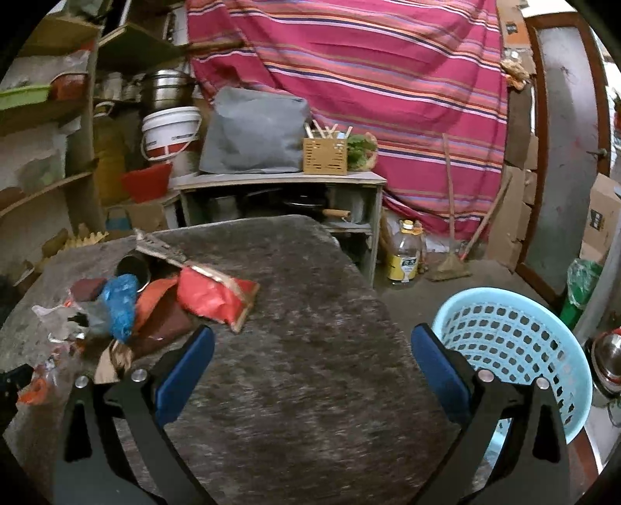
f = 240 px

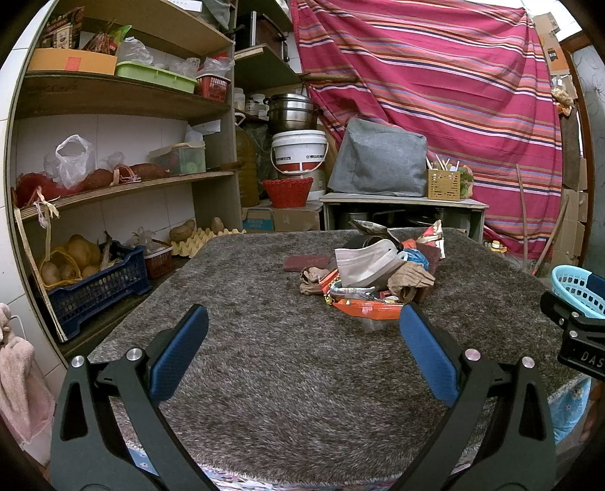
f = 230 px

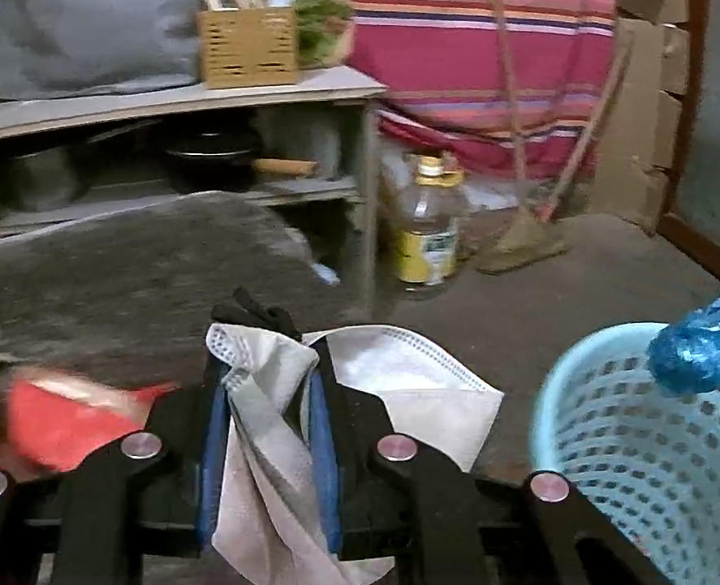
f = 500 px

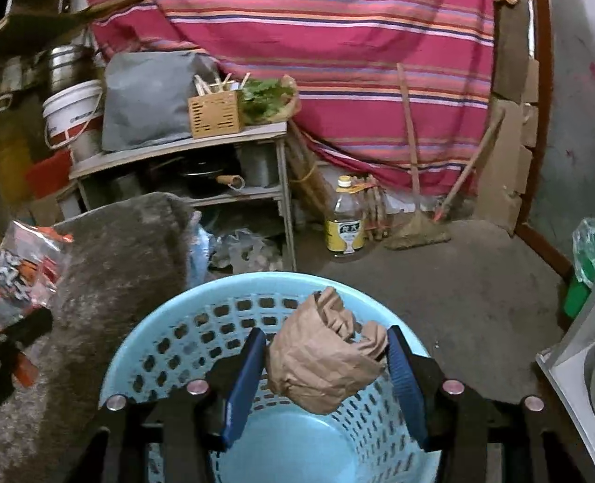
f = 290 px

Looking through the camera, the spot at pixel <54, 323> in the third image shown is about 33.1cm away.
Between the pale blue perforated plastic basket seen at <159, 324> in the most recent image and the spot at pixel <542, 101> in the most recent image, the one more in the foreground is the pale blue perforated plastic basket seen at <159, 324> in the most recent image.
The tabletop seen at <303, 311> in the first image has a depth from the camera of 26.3cm.
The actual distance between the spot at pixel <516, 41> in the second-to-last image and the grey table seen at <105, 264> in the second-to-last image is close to 127.2cm.
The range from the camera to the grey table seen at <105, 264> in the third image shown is 39.6cm.
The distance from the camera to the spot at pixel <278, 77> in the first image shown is 91.9cm.
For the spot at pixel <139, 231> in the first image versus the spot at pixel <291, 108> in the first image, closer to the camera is the spot at pixel <139, 231> in the first image.
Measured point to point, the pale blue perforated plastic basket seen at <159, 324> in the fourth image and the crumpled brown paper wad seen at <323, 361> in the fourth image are 18.8cm apart.
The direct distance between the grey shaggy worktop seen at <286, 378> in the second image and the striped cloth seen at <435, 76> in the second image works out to 153.8cm.
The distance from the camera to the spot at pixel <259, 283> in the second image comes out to 39.6cm.
